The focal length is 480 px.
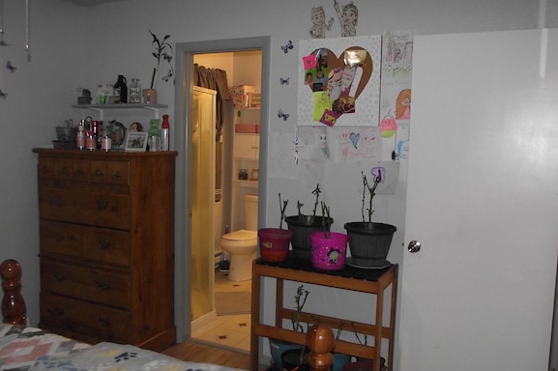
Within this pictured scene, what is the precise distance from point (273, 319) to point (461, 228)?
1391 mm

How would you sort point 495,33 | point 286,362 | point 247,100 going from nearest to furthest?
point 495,33, point 286,362, point 247,100

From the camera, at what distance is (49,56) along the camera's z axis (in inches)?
143

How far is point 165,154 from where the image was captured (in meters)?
3.35

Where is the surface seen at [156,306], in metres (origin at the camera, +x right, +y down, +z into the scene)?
(-0.86, 0.85, 3.38)

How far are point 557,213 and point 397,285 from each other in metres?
0.94

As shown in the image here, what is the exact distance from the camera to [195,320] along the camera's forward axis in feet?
12.6

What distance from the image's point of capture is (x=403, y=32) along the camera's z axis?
9.06ft

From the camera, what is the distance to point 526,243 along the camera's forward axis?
94.8 inches

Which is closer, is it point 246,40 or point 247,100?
point 246,40

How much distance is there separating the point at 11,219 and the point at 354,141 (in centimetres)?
251

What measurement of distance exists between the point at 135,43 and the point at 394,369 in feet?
9.42

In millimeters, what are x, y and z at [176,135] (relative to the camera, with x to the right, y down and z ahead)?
(-735, -357, 3455)

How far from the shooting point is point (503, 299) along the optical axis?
2474 millimetres

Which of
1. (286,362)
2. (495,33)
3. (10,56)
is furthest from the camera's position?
(10,56)

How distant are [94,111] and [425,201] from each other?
2.65 m

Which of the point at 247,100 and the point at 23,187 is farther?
the point at 247,100

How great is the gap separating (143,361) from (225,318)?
261 centimetres

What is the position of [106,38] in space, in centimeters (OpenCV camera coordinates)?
(-134, -115, 374)

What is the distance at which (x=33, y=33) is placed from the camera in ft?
11.5

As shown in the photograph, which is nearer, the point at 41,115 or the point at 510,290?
the point at 510,290

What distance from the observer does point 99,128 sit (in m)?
3.59

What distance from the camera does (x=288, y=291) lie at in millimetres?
3181
